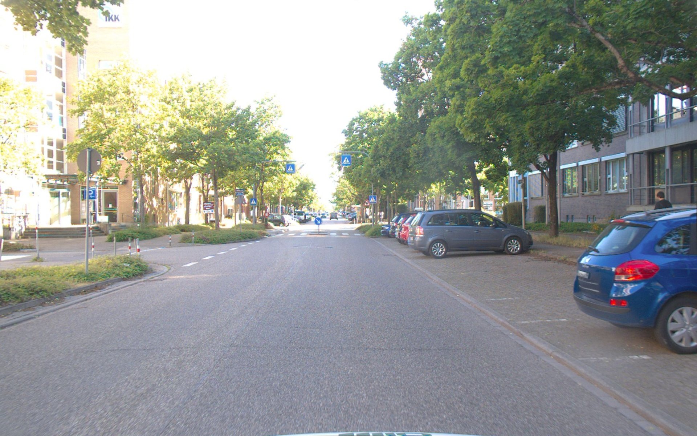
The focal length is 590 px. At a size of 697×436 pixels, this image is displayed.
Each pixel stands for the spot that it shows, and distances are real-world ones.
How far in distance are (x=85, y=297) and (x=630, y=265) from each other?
10348mm

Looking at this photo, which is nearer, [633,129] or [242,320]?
[242,320]

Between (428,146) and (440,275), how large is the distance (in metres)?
18.5

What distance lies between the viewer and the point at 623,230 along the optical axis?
23.2ft

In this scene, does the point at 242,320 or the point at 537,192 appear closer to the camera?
the point at 242,320

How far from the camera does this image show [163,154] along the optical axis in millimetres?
42566

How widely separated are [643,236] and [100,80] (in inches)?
1522

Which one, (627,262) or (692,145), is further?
(692,145)

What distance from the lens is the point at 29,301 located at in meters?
10.7

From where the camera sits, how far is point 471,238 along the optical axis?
67.2ft

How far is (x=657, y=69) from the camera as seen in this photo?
13686 millimetres

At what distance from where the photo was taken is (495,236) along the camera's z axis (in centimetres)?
2055

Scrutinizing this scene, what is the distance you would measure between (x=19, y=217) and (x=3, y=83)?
10713 mm

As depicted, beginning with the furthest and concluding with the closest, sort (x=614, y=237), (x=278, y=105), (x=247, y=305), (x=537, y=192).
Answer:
(x=278, y=105), (x=537, y=192), (x=247, y=305), (x=614, y=237)

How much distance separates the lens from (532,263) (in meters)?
17.0

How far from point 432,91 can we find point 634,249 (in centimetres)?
2544

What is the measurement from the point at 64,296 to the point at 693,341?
11077 mm

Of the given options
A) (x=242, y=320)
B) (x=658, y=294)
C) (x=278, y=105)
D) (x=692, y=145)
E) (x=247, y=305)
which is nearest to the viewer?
(x=658, y=294)

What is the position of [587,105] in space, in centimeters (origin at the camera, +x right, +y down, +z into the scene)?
(804, -357, 2023)

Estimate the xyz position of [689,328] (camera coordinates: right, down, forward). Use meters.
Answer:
(3.59, 1.16, 6.28)

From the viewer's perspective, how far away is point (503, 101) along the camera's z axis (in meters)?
15.6

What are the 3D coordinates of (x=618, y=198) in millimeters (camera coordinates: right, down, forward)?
(17206, -995, 38213)

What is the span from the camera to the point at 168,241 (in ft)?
124
